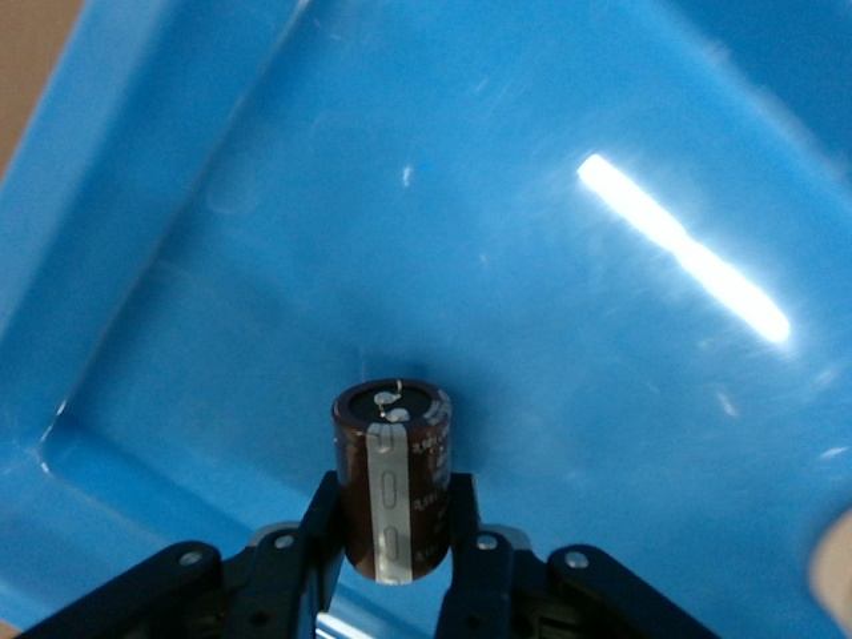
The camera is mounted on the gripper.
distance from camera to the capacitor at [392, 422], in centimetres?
11.9
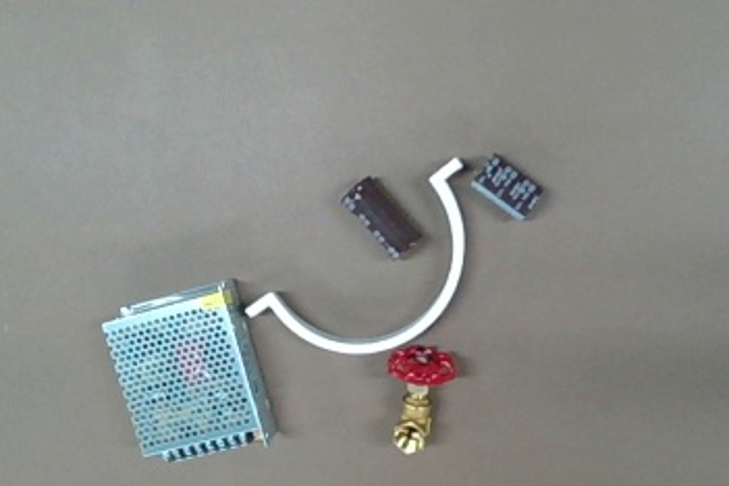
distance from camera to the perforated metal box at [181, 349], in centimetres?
60.7
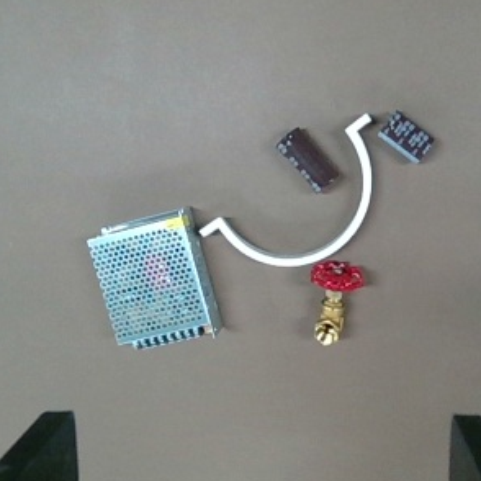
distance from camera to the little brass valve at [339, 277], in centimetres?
59.8
